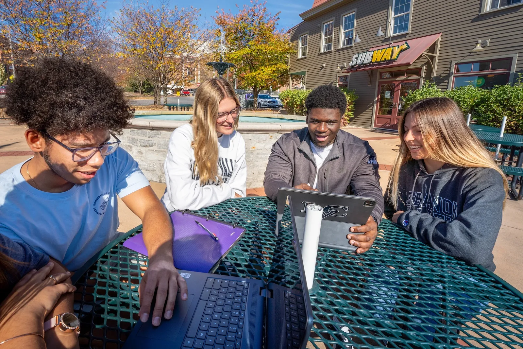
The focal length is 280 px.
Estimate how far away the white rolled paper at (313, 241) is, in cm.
104.0
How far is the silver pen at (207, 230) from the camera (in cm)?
141.4
